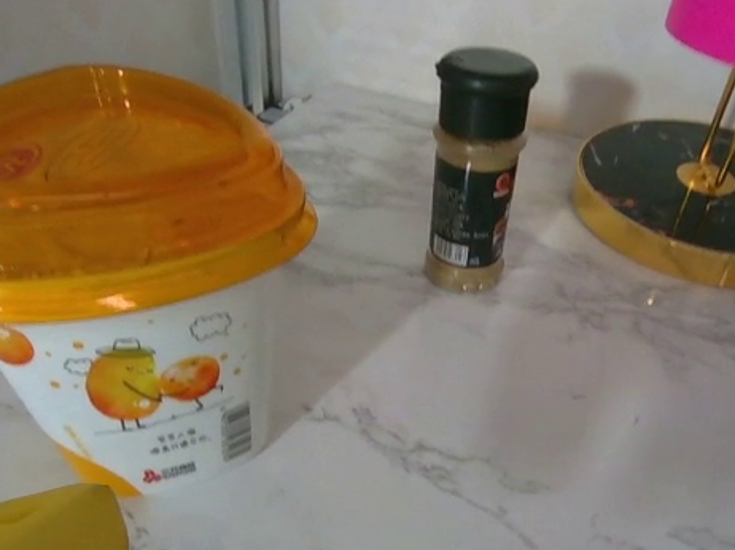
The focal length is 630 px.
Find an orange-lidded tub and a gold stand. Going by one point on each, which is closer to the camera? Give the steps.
Orange-lidded tub: pixel (99, 267), depth: about 13.3 cm
Gold stand: pixel (711, 196), depth: about 35.7 cm
Comparison: 13.3 < 35.7
Closer: orange-lidded tub
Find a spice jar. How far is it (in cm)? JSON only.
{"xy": [482, 174], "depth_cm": 26.3}
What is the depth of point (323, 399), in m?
0.242
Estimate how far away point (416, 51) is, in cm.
47.4
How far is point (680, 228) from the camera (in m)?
0.333
